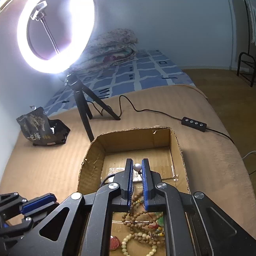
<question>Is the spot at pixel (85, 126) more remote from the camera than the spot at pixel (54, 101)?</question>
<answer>no</answer>
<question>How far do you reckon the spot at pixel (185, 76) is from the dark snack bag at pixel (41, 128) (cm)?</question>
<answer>66.8 centimetres</answer>
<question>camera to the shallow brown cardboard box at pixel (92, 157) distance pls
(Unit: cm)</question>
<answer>24.1 centimetres</answer>
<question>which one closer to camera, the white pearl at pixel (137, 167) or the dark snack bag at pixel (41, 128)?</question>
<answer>the white pearl</answer>
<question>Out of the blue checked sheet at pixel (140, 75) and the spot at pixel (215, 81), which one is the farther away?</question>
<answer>the spot at pixel (215, 81)</answer>
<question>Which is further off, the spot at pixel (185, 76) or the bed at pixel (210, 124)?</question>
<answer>the spot at pixel (185, 76)</answer>
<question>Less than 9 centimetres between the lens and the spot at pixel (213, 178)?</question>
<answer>no</answer>
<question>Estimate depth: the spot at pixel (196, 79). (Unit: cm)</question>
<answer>110.2 centimetres</answer>
